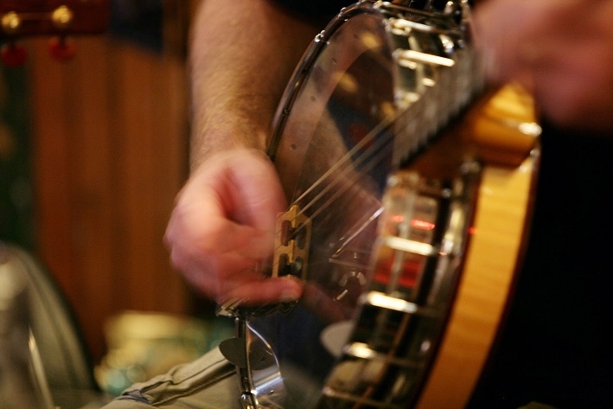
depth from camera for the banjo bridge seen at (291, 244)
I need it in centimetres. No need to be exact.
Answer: Estimated at 82cm.
